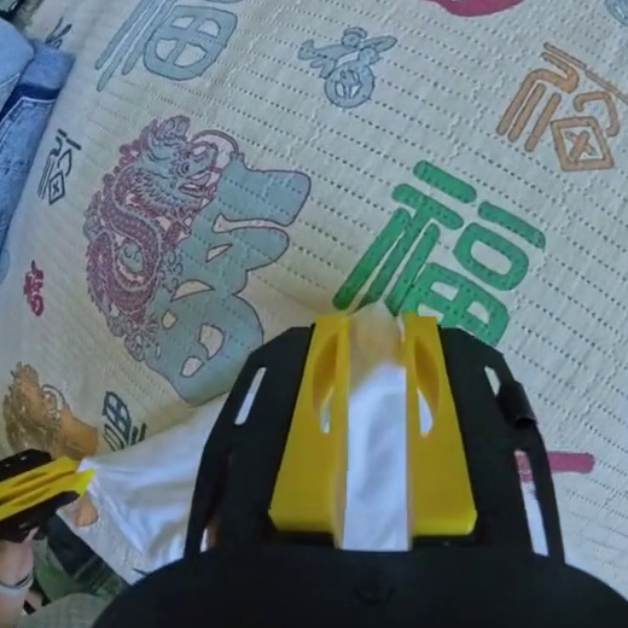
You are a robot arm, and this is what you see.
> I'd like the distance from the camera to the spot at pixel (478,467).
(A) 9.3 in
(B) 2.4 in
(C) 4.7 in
(B)
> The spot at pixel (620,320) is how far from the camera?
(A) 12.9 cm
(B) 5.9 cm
(A)
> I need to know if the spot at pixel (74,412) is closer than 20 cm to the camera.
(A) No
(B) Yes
(A)
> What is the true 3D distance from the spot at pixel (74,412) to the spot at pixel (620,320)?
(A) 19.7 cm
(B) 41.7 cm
(B)
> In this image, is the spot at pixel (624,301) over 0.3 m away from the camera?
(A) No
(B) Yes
(A)
